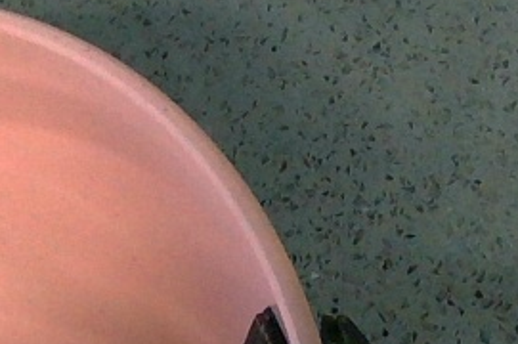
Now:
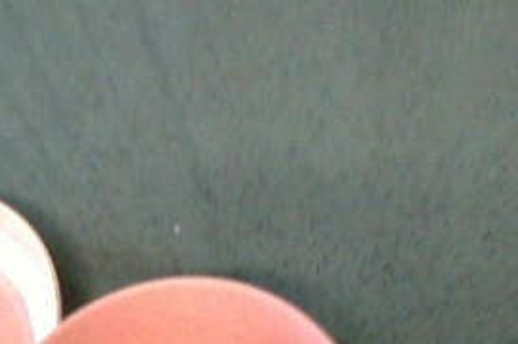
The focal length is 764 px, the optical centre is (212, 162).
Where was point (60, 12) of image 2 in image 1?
out of view
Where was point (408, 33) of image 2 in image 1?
out of view
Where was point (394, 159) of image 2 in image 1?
out of view
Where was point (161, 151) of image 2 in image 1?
out of view
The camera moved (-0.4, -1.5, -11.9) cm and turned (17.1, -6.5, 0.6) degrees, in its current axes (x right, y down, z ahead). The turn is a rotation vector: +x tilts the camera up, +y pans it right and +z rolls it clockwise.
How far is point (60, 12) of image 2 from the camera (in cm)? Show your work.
In image 1: out of view, so can't triangulate
Depth by eye ≈ 51.4 cm
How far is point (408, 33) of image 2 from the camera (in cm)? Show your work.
In image 1: out of view, so can't triangulate
Depth by eye ≈ 41.7 cm
